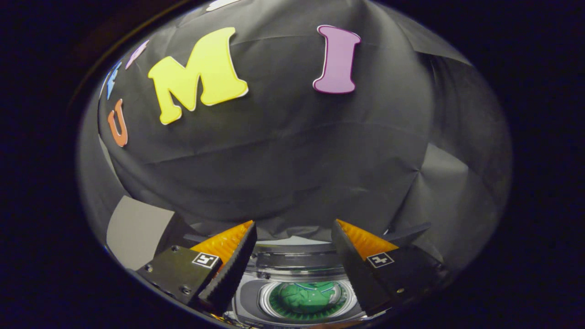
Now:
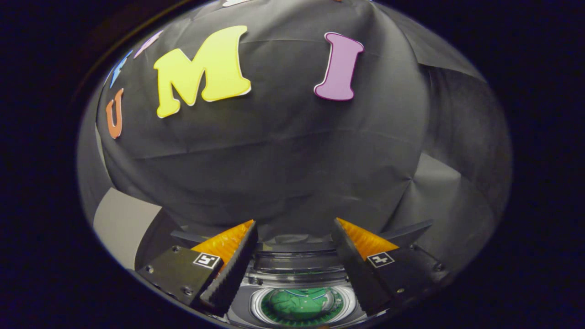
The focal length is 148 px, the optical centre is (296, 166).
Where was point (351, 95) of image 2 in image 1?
[352, 87]
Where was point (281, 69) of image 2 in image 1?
[277, 66]
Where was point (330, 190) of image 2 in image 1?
[338, 182]
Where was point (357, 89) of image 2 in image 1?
[358, 81]
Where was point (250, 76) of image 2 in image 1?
[246, 77]
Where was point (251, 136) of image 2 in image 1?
[255, 135]
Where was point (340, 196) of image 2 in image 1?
[348, 188]
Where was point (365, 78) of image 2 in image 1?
[365, 70]
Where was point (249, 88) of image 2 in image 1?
[247, 89]
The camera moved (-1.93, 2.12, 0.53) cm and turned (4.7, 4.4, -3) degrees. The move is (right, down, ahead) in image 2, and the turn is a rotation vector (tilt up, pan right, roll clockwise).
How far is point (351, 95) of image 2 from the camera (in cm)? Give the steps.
In image 1: (352, 87)
Lens distortion: too large to triangulate
Depth by eye: about 37.7 cm
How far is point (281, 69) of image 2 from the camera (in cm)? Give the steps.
In image 1: (277, 66)
Lens distortion: too large to triangulate
Depth by eye: about 31.0 cm
